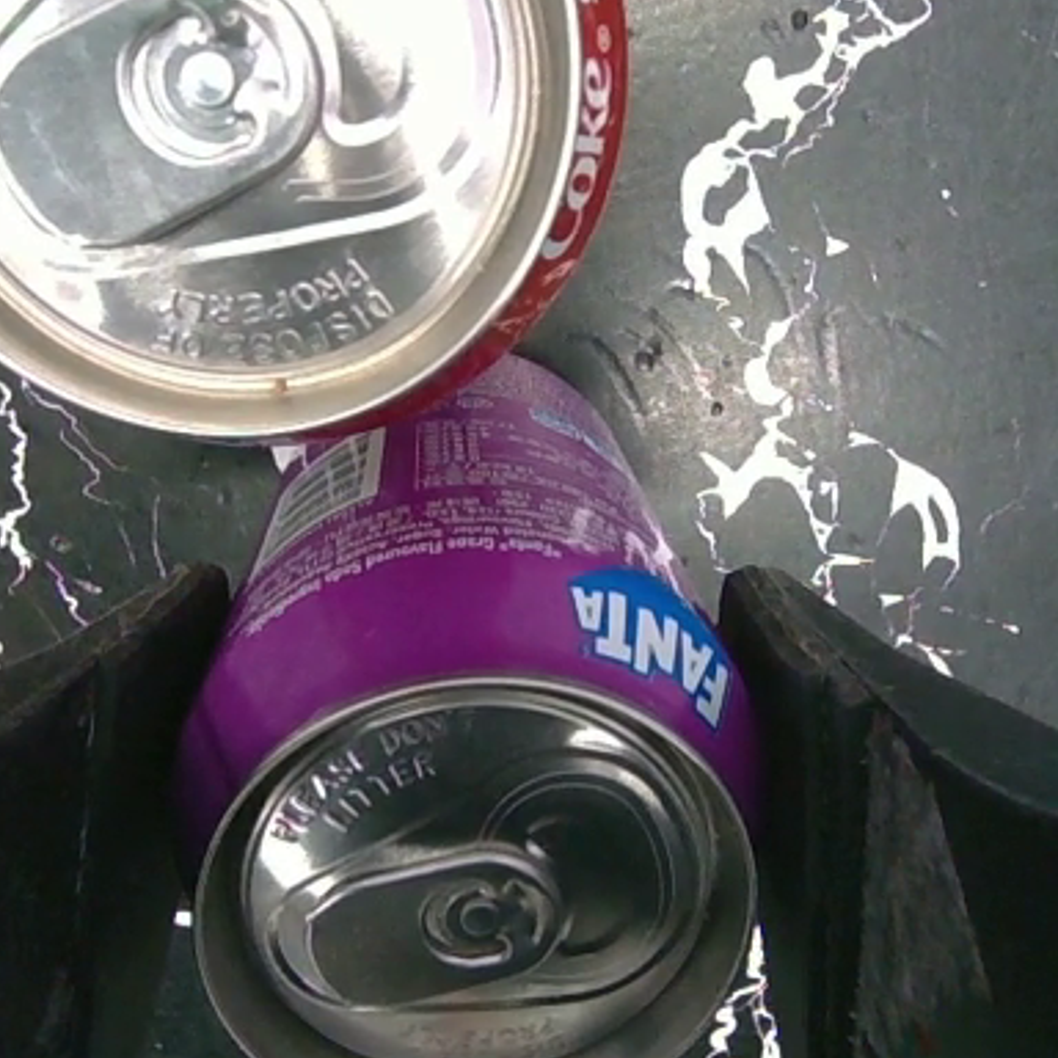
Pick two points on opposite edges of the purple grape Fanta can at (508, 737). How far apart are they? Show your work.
Physical size ≈ 5.7 cm
Opposite edges: (183, 737), (753, 737)
Apparent size = 753 - 183 = 570 px
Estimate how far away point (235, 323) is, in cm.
8.3
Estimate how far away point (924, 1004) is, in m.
0.08
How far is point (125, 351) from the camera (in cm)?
8.4
